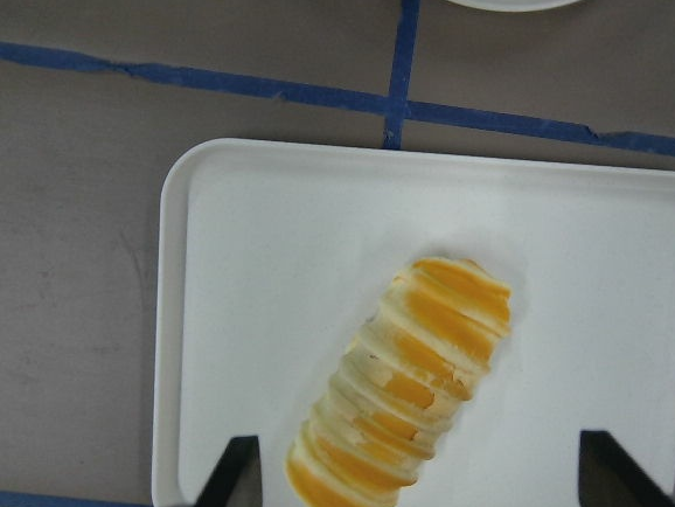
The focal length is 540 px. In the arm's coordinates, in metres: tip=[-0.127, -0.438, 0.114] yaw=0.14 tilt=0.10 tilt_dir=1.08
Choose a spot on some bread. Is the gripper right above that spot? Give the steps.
Bread: at (416, 360)
Going straight down, the gripper lands at: (389, 364)
Error right in the image ≈ 0.012 m
Error up in the image ≈ 0.002 m
Image right, in the arm's axes = (cos(yaw), sin(yaw)) = (cos(0.14), sin(0.14)) = (0.990, 0.140)
Image up, in the arm's axes = (-sin(yaw), cos(yaw)) = (-0.140, 0.990)
Move = error right × image right + error up × image up = 0.012 × (0.990, 0.140) + 0.002 × (-0.140, 0.990) = (0.012, 0.004) m
Goal = tip + move = (-0.127, -0.438) + (0.012, 0.004) = (-0.115, -0.434) m
Length of the move = √(0.012² + 0.004²) = 0.013 m
Lined up (within 0.02 m)? 0.013 < 0.02, so yes
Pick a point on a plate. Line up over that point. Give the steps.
Plate: at (286, 237)
Going straight down, the gripper lands at: (389, 364)
Error right in the image ≈ -0.051 m
Error up in the image ≈ 0.062 m
Image right, in the arm's axes = (cos(yaw), sin(yaw)) = (cos(0.14), sin(0.14)) = (0.990, 0.140)
Image up, in the arm's axes = (-sin(yaw), cos(yaw)) = (-0.140, 0.990)
Move = error right × image right + error up × image up = -0.051 × (0.990, 0.140) + 0.062 × (-0.140, 0.990) = (-0.059, 0.054) m
Goal = tip + move = (-0.127, -0.438) + (-0.059, 0.054) = (-0.186, -0.384) m
Length of the move = √((-0.059)² + 0.054²) = 0.080 m
Lined up before moving (within 0.02 m)? 0.080 ≥ 0.02, so no
